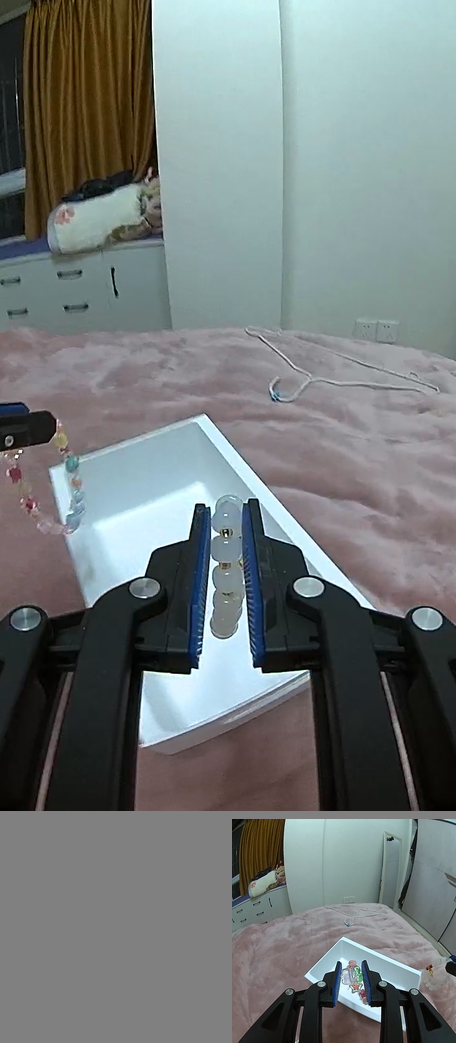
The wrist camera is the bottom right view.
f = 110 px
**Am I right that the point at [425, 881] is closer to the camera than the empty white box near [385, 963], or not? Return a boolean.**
false

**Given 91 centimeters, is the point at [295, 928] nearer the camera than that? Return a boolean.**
true

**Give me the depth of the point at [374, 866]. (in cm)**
116.9 centimeters

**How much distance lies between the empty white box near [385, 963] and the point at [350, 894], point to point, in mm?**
1169 millimeters

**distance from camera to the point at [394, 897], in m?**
1.596 meters

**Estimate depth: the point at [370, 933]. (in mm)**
490 millimeters

